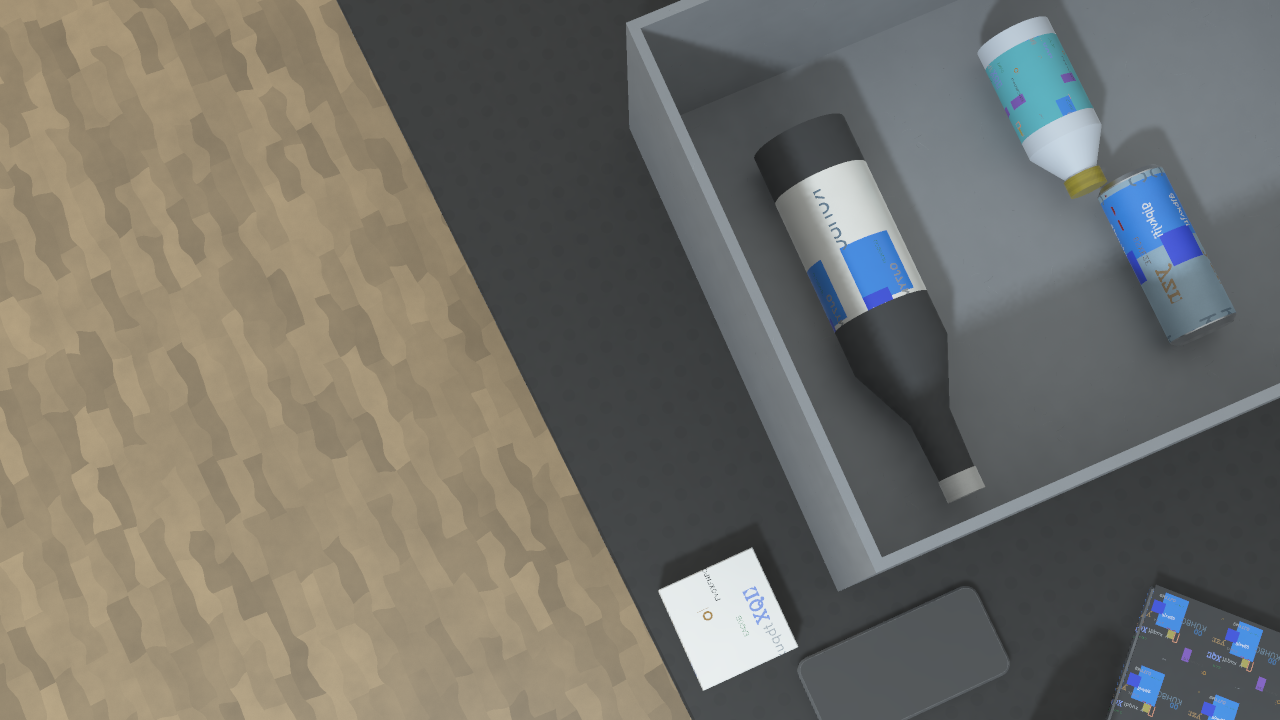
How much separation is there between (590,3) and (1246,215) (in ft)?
1.80

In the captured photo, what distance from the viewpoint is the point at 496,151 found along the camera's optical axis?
135.9 cm

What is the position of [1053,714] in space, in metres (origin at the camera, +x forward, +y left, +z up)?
(1.275, -0.309, -0.265)

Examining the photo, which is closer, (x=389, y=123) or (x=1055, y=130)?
(x=1055, y=130)

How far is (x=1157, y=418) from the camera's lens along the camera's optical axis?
1.31m

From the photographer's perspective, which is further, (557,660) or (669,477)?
(557,660)

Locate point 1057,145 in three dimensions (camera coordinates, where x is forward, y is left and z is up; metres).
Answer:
(1.299, -0.318, 0.163)

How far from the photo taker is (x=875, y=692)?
1270mm

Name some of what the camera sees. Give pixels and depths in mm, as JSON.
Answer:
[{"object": "phone", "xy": [907, 662], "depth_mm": 1274}, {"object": "bottle", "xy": [868, 285], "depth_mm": 1257}]

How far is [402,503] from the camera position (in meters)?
2.02

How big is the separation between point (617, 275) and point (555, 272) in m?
0.05

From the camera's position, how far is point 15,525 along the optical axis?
79.48 inches

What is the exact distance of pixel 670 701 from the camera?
1977mm

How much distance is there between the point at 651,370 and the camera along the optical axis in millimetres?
1325

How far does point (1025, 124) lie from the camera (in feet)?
4.30

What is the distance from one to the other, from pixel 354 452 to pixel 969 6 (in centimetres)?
97.7

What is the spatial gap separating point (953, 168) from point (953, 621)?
355 mm
